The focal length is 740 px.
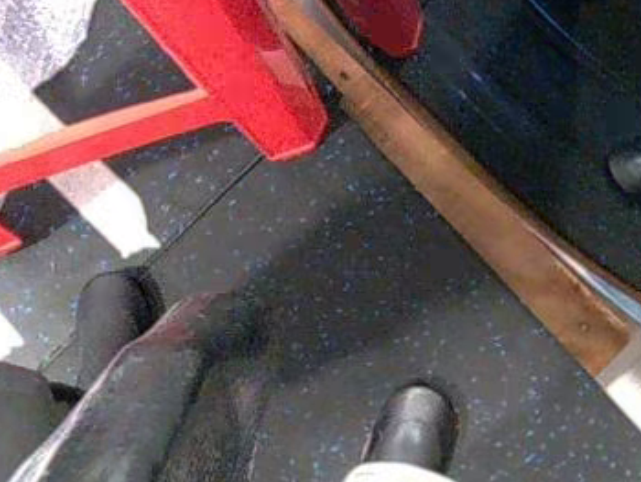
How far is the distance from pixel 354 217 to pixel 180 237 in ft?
0.522

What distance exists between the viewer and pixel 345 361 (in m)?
0.675

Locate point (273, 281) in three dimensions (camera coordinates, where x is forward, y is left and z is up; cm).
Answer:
(68.6, 4.0, -3.8)

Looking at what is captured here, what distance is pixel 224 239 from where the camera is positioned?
693 mm

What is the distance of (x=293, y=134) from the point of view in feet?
1.948

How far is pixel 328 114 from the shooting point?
69.5 centimetres

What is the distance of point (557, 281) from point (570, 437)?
0.142 m

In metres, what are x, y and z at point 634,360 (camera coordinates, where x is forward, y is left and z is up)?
(0.682, -0.302, -0.114)

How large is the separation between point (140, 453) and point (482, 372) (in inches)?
24.61

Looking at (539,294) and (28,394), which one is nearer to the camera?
(28,394)

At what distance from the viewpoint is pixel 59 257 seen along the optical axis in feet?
2.457

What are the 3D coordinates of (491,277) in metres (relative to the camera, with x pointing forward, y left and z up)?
(0.667, -0.157, -0.034)

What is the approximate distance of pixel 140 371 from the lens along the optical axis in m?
0.071

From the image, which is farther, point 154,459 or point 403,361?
point 403,361

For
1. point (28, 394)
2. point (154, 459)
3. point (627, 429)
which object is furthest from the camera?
point (627, 429)

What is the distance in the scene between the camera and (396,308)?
0.673 m

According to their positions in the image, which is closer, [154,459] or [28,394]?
[154,459]

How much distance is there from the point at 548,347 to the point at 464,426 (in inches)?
4.11

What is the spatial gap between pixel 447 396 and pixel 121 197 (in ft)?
1.176

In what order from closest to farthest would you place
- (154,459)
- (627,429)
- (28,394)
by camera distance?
1. (154,459)
2. (28,394)
3. (627,429)

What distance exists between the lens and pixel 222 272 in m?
0.691

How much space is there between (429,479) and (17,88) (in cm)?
63.1

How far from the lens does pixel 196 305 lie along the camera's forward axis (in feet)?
0.292
